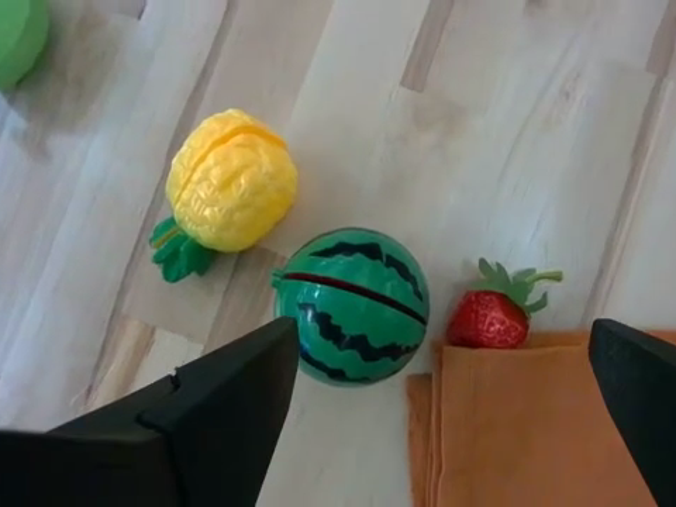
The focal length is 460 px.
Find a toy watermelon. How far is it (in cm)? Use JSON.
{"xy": [355, 306], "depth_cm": 16.1}
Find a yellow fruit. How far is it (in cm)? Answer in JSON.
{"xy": [230, 179], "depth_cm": 17.5}
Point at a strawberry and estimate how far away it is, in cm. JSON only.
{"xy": [493, 317], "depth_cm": 18.7}
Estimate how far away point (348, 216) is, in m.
0.219
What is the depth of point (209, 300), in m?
0.219
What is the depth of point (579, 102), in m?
0.219
